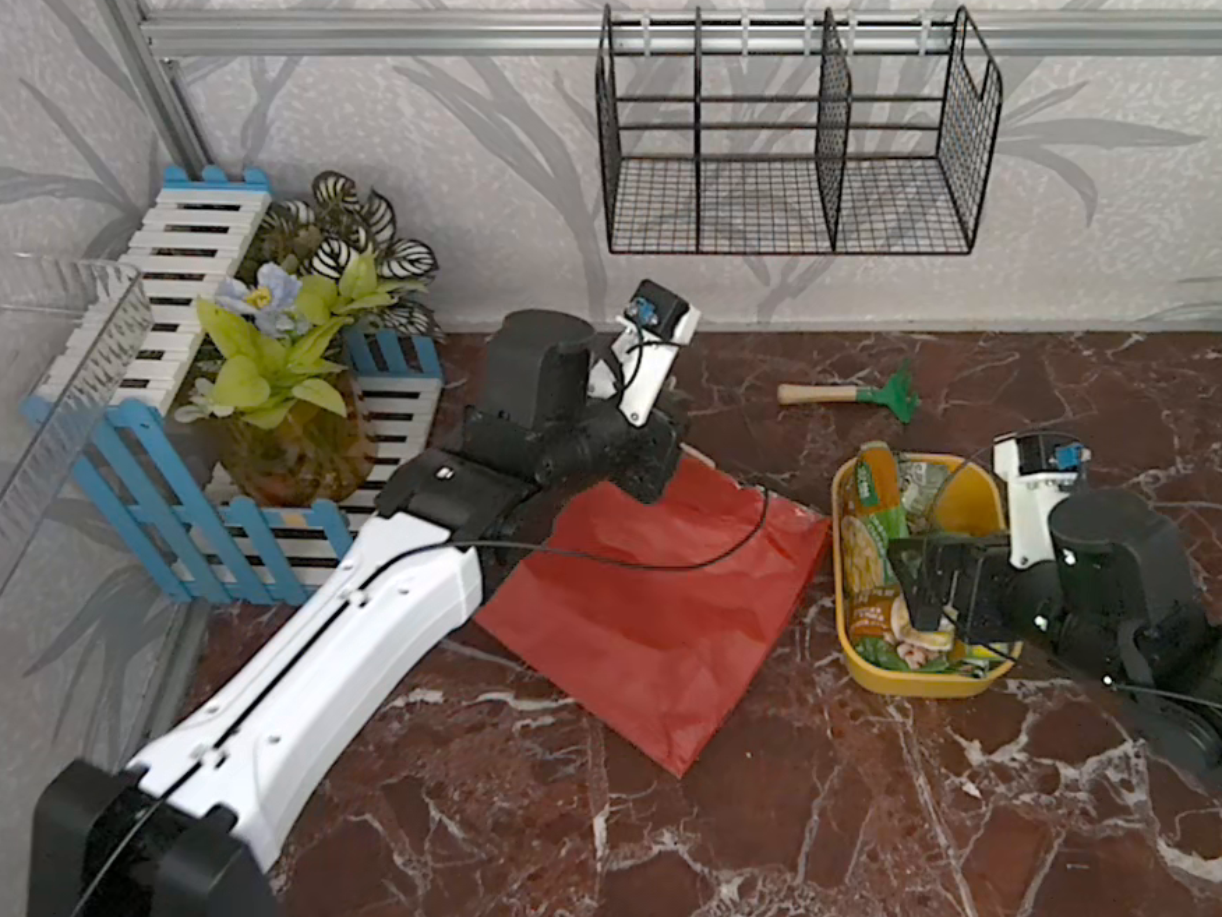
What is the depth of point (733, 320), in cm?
126.0
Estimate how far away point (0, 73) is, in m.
0.814
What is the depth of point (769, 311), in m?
1.264
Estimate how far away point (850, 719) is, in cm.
92.7
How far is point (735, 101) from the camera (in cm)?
105.3
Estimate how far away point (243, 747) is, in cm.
44.7
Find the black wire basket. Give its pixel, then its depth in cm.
(720, 131), 106.2 cm
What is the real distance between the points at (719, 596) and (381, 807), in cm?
33.8
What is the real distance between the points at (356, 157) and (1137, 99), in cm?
81.7
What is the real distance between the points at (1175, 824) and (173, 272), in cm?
97.3
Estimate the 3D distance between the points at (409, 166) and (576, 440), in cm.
57.6
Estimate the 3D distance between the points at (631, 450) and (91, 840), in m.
0.384
